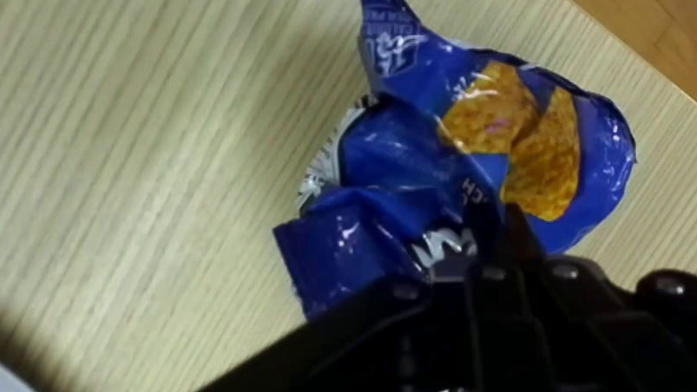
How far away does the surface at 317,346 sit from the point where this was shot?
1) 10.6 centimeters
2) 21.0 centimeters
1
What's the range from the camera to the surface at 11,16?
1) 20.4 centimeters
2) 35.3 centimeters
1
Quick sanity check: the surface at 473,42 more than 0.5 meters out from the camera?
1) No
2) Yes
1
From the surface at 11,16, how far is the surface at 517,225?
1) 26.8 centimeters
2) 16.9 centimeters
2
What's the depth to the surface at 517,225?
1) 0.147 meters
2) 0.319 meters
1
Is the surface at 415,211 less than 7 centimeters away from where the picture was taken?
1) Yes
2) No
2
